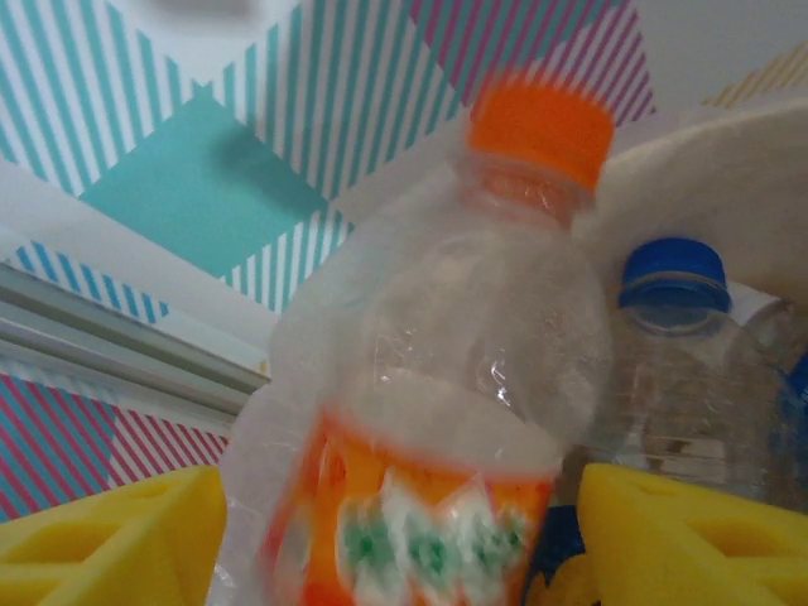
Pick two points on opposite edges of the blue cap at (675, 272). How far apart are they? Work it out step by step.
Real span ≈ 2.2 cm
Edges: (674, 304), (678, 237)
Apparent span = sqrt((678 - 674)^2 + (304 - 237)^2) = 67 px
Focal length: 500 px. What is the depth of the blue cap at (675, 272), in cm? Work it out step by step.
Distance = focal length * real span / apparent span = 500 * 2.2 / 67 = 16.4 cm
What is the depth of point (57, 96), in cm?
19.9
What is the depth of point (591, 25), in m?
0.227
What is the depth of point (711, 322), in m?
0.156
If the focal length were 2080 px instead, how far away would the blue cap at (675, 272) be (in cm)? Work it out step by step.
Distance = focal length * real span / apparent span = 2080 * 2.2 / 67 = 68.3 cm
